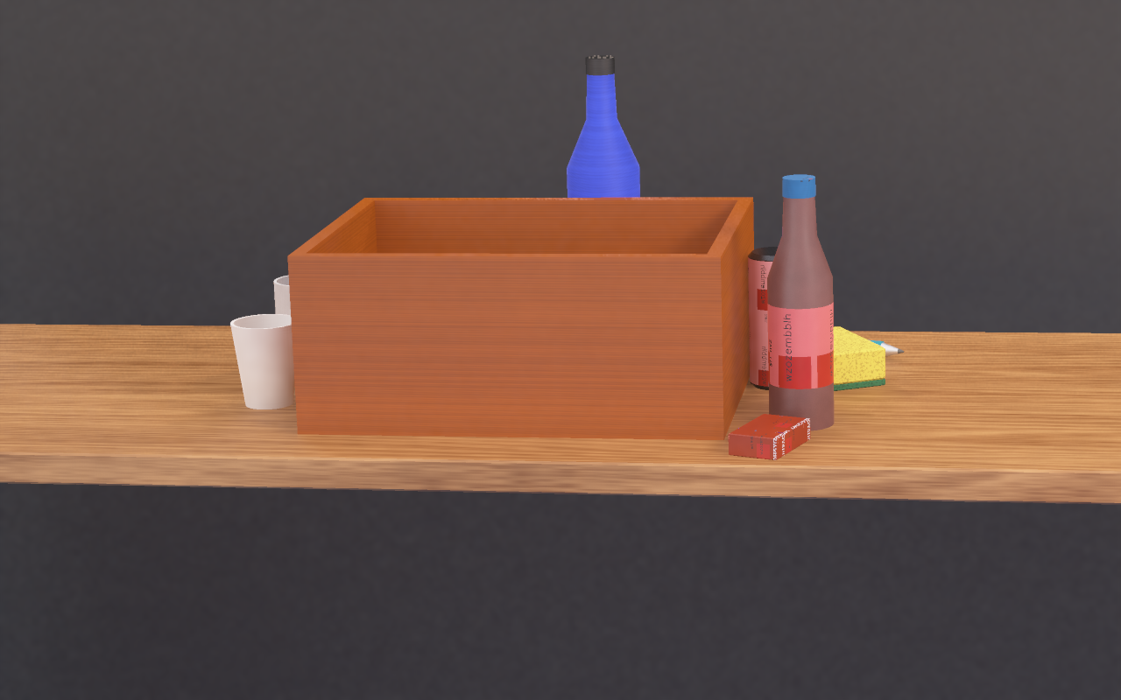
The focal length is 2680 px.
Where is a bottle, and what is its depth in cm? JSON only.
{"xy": [800, 313], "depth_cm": 243.5}
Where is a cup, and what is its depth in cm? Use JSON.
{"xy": [265, 360], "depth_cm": 258.3}
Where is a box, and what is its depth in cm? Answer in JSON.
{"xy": [769, 437], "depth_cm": 236.9}
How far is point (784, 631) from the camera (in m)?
3.200
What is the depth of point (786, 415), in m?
2.462
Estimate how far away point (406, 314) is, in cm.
246.2
